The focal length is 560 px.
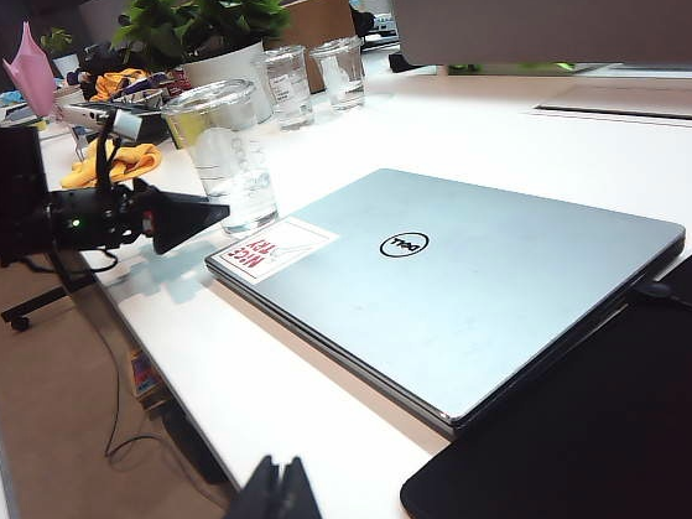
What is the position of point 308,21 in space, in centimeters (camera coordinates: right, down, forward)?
(-7.1, -45.1, 107.2)

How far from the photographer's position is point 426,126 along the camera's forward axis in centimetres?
78.6

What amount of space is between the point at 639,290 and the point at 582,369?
74 mm

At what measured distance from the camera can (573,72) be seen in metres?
0.836

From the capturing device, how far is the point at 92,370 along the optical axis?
1.773 metres

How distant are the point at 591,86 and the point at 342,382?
2.006 ft

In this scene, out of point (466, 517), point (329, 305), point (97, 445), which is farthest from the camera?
point (97, 445)

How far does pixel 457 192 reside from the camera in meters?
0.515

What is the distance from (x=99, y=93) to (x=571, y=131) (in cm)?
127.3

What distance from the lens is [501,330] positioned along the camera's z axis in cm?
33.1

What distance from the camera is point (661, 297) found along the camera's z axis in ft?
1.105

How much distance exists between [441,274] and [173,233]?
262mm

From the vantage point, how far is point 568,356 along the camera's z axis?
318 millimetres

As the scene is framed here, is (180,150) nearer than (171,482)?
Yes

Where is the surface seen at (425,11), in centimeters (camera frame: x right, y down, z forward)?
(13.9, -43.4, 99.5)

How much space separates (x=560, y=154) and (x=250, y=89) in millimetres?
321

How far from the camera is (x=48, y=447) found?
59.02 inches

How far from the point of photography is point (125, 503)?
1260mm

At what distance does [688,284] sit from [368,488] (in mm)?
232

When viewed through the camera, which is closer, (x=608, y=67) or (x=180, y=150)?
(x=608, y=67)

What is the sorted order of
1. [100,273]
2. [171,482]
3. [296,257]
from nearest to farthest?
1. [296,257]
2. [100,273]
3. [171,482]

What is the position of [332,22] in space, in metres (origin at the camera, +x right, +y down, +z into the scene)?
(-0.026, -0.456, 1.090)

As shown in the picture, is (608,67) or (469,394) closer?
(469,394)
